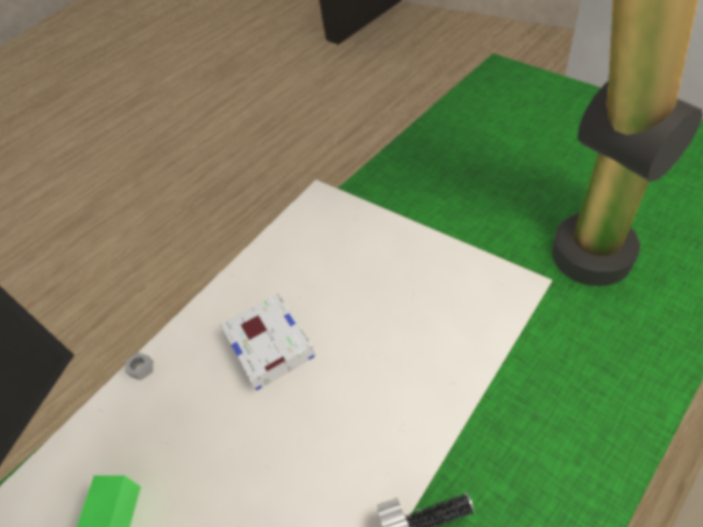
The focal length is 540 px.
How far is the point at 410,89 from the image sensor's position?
2.286 m

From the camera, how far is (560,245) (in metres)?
0.616

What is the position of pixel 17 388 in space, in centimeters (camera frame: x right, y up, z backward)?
(-30.2, -11.4, -49.4)

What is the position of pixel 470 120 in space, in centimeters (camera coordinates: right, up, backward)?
(18.6, 22.2, -83.5)

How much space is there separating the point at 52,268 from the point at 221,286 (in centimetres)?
146.1

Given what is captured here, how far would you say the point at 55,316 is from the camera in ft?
5.690

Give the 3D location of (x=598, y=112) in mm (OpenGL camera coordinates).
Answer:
(227, 138, -487)

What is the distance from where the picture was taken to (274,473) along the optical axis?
1.719ft

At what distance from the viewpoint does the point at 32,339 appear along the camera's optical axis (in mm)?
503

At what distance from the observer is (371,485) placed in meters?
0.504

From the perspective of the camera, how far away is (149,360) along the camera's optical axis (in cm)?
61.3

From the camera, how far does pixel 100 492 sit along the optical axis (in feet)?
1.636

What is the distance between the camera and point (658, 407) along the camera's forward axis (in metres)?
0.515
